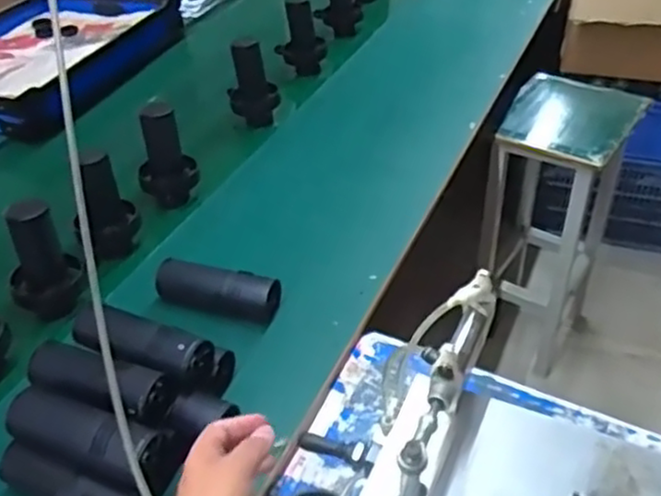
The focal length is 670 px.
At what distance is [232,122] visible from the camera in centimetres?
134.7

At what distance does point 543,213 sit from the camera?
2083 mm

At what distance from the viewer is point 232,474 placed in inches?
19.55

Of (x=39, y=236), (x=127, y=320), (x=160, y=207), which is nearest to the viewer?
(x=127, y=320)

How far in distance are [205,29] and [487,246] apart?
3.260 feet

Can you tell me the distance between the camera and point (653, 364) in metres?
1.716

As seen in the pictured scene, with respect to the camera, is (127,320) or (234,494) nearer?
(234,494)

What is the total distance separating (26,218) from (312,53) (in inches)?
32.71

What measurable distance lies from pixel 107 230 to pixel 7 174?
476 millimetres

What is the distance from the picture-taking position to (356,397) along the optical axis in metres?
0.807

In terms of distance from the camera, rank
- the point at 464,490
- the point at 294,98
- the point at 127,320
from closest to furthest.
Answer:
the point at 464,490
the point at 127,320
the point at 294,98

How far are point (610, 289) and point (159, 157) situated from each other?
1401 mm

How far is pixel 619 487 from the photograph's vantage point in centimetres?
53.5

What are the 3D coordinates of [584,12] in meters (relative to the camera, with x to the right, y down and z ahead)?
(0.636, -0.593, 1.714)

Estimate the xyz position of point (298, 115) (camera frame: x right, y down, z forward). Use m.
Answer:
(-0.065, -0.261, 1.321)

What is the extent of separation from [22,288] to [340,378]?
0.462 metres

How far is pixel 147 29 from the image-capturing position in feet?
5.357

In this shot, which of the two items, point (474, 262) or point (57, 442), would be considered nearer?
point (57, 442)

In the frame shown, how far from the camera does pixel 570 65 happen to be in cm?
182.6

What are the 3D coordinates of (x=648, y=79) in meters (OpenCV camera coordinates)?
(0.822, -0.437, 1.779)

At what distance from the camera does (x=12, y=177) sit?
1.296m

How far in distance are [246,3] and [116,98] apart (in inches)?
32.02

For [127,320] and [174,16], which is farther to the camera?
[174,16]
